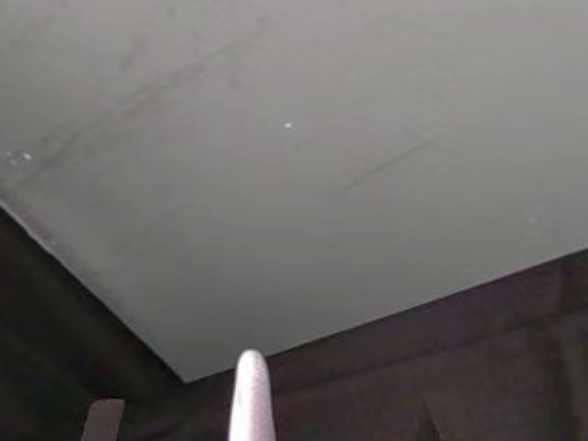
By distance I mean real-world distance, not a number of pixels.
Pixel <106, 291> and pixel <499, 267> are 52.0 centimetres apart.
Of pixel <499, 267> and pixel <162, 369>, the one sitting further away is pixel <162, 369>.
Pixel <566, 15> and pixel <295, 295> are 45.6 centimetres apart.
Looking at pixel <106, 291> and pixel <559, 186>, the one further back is pixel <106, 291>.
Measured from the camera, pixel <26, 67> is 79.9 centimetres away.
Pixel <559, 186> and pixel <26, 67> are 57.9 centimetres apart.
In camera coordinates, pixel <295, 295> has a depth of 91.5 centimetres.
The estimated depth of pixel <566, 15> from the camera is 61.8 centimetres.
